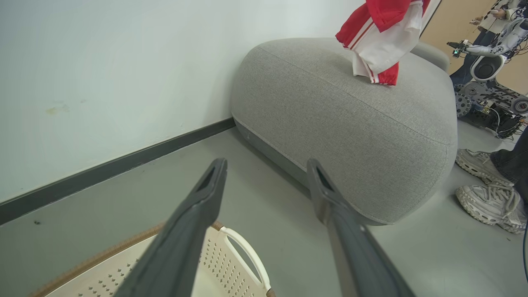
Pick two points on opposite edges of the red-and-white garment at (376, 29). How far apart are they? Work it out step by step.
Real span ≈ 13.4 cm
Opposite edges: (349, 16), (412, 48)
Span in the image = √((412 - 349)² + (48 - 16)²) = 71 px
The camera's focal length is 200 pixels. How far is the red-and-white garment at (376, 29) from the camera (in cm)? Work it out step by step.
Distance = focal length · real span / span in the image = 200 · 13.4 / 71 = 37.7 cm
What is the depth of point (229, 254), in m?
0.321
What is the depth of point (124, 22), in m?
0.324
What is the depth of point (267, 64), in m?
0.473
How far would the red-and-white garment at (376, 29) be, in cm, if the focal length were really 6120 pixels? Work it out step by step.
Distance = focal length · real span / span in the image = 6120 · 13.4 / 71 = 1155.0 cm
